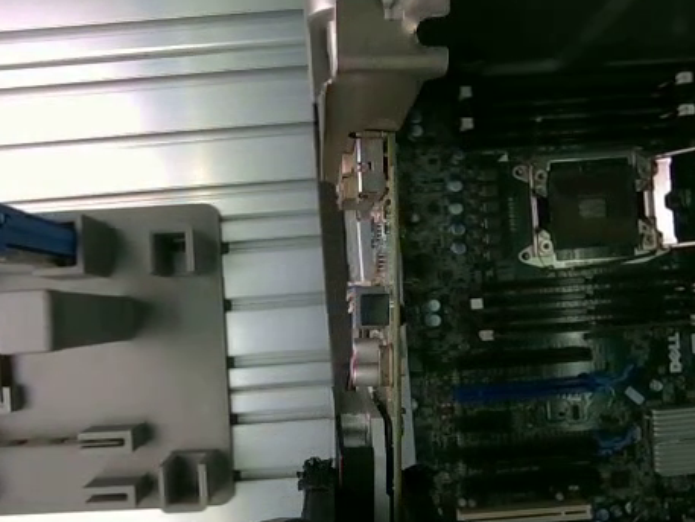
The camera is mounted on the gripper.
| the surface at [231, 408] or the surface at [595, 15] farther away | The surface at [231, 408]. |
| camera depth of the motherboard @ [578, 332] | 39.8 centimeters. |
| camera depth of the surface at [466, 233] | 40.1 centimeters. |
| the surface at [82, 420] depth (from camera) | 40.0 centimeters. |
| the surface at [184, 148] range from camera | 42.2 centimeters. |
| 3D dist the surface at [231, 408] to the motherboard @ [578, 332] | 24.1 centimeters. |
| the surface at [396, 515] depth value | 13.5 centimeters. |
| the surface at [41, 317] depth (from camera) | 26.6 centimeters. |
